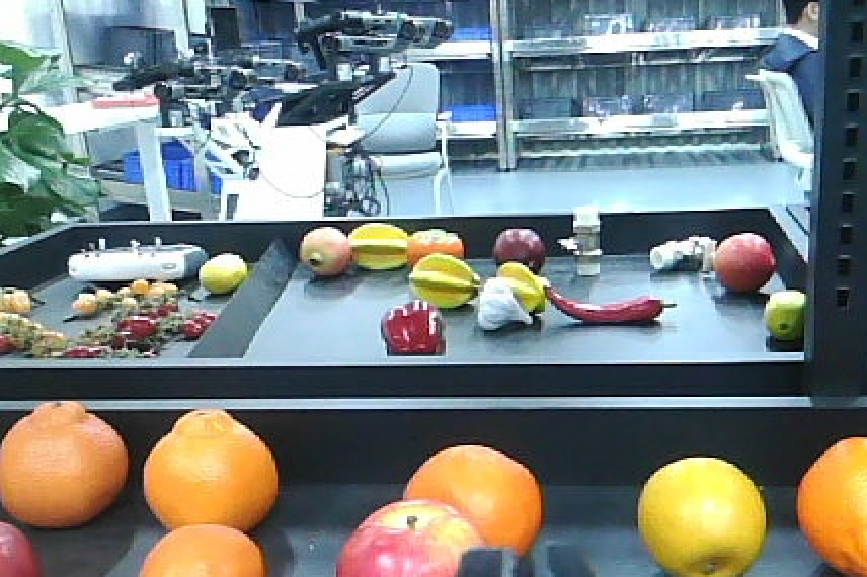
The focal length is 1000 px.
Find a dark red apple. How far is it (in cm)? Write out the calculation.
Position in the image: (746, 258)
Endpoints: (714, 263), (774, 263)
Size in pixels = 774 − 714 = 60 px
True size ≈ 7.6 cm
Depth = focal length × true size / size in pixels = 1000 × 7.6 / 60 = 126.7 cm
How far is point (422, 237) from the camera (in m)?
1.472
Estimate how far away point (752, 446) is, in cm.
79.9
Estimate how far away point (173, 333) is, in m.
1.258
